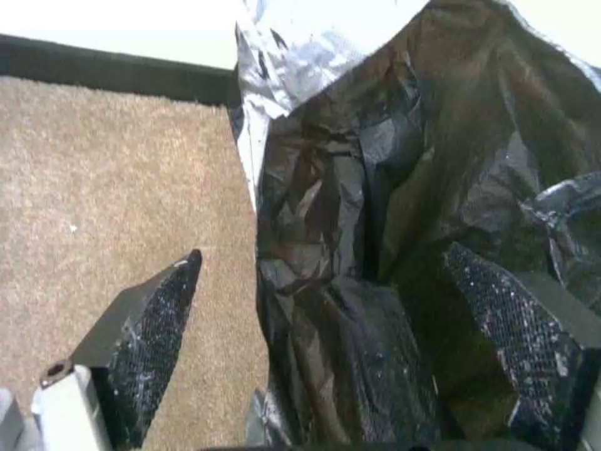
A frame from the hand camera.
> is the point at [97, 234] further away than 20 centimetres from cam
Yes.
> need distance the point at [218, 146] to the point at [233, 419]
Straight line: 30 centimetres.
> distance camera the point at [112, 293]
38 centimetres from the camera.
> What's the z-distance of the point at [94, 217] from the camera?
About 40 centimetres.
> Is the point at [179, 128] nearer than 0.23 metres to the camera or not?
No.
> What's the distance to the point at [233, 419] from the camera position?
It's 36 centimetres away.
